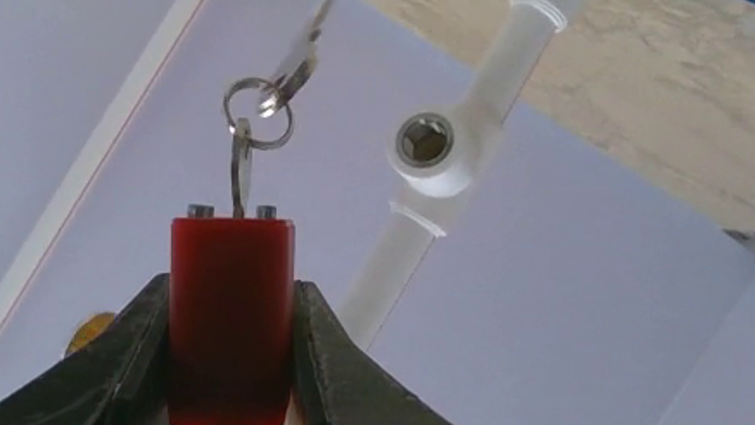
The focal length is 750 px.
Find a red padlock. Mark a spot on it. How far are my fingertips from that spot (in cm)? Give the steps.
Where the fingertips would meet: pixel (237, 287), depth ≈ 14.8 cm
Red padlock: pixel (232, 284), depth ≈ 10.5 cm
Forward = object depth - fingertip depth = 10.5 - 14.8 = -4.3 cm
Right of the fingertips ≈ 0.2 cm
Down from the fingertips ≈ -0.7 cm
Total distance = √(forward² + right² + down²) = √((-4.3)² + 0.2² + (-0.7)²) = 4.4 cm
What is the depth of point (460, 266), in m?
0.747
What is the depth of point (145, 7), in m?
0.757
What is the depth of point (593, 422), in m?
0.739
